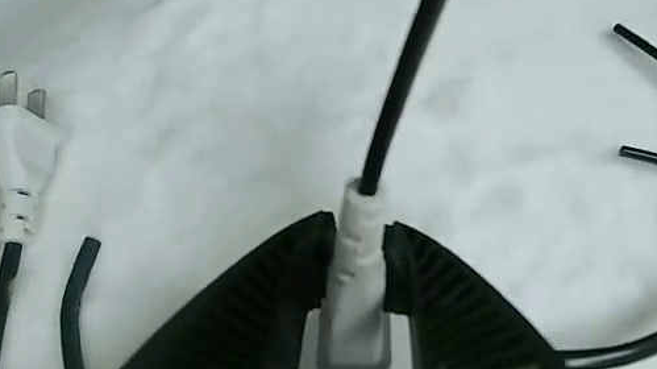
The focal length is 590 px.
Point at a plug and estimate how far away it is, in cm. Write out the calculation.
Location: (23, 144)
Endpoints: (10, 71), (35, 219)
Size in pixels = √((35 − 10)² + (219 − 71)²) = 150 px
Real size ≈ 4.8 cm
Depth = focal length × real size / size in pixels = 590 × 4.8 / 150 = 18.9 cm
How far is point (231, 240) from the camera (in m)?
0.174
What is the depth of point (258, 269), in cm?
11.5
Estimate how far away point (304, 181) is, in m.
0.186
